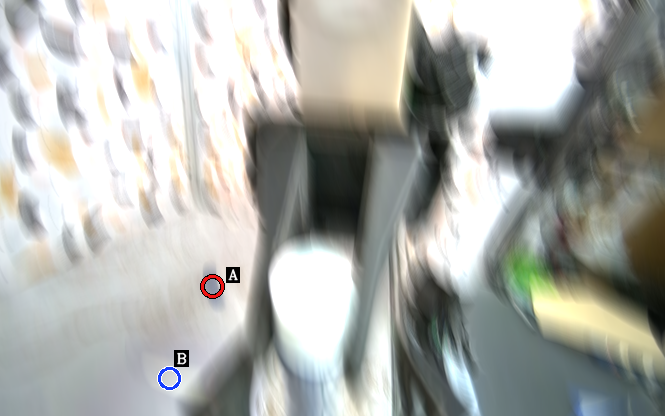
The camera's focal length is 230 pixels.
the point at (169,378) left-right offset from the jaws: left by 227 mm
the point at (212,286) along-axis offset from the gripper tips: 301 mm
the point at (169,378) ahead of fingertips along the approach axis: 147 mm
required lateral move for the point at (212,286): left
